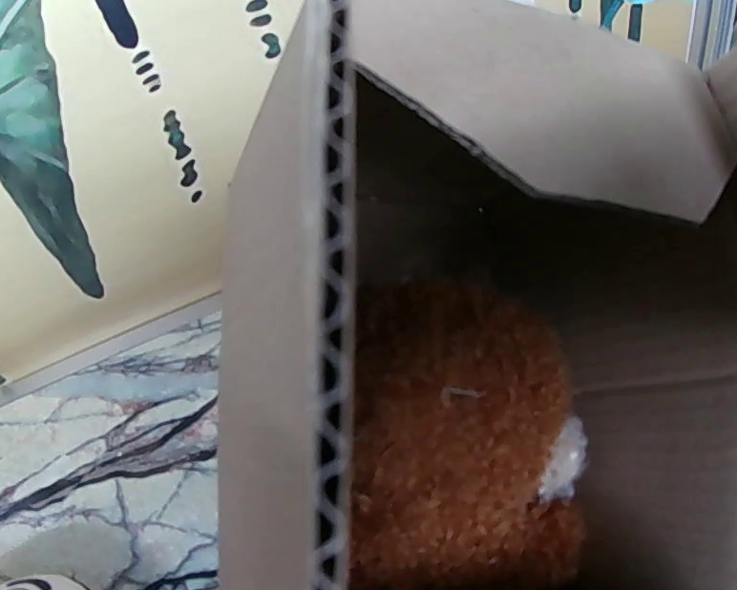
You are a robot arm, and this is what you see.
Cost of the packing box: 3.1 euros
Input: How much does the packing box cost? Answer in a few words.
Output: 3.1 euros
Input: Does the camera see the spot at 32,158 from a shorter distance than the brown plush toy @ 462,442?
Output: no
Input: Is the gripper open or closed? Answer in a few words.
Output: Can't tell, no gripper clearly visible
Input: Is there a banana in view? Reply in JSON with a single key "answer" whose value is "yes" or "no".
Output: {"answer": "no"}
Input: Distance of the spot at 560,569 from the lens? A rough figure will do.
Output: Roughly 0.22 m.
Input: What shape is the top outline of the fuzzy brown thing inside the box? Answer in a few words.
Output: Rounded, like a dome
